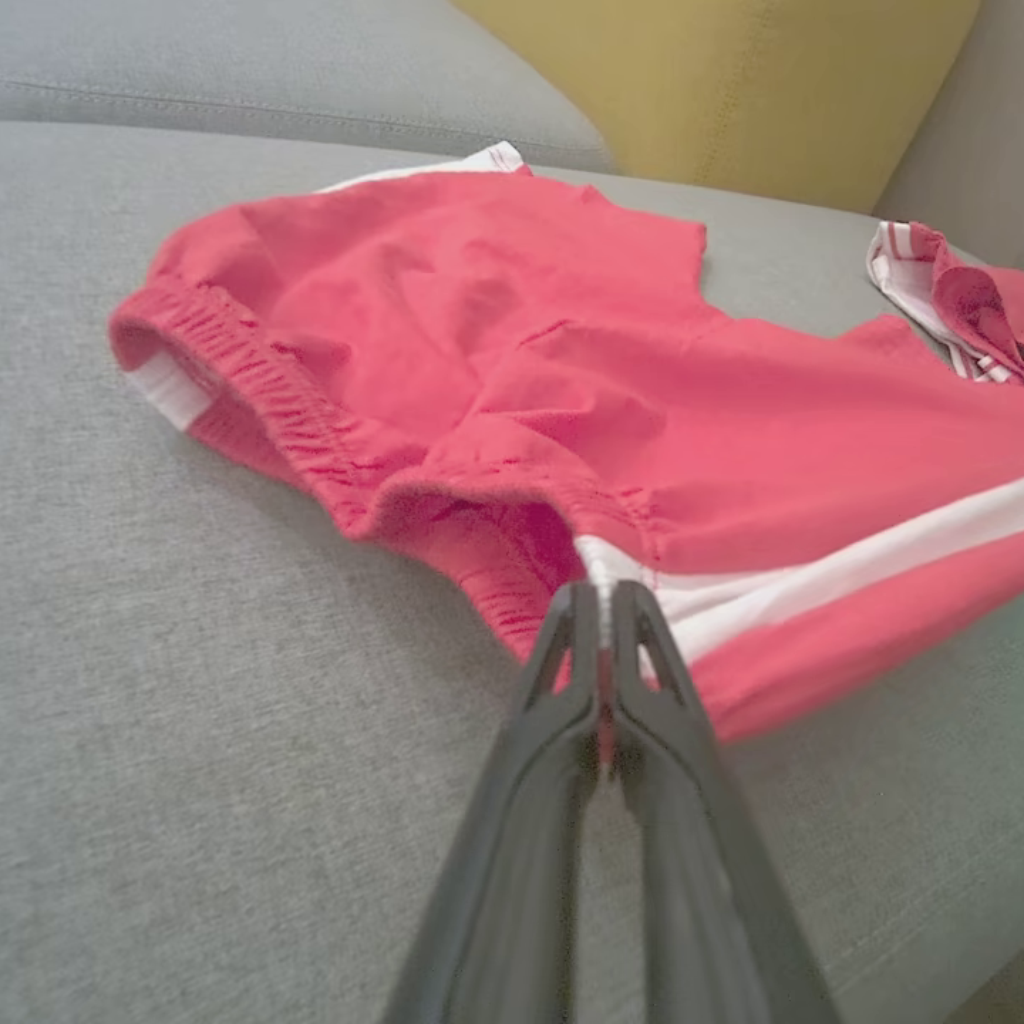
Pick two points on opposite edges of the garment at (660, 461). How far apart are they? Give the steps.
Actual span ≈ 24.8 cm
Edge pixels: (149, 269), (1013, 594)
Apparent span = √((1013 − 149)² + (594 − 269)²) = 923 px
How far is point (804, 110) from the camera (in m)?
0.678
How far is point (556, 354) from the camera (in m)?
0.234
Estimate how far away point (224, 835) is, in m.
0.139
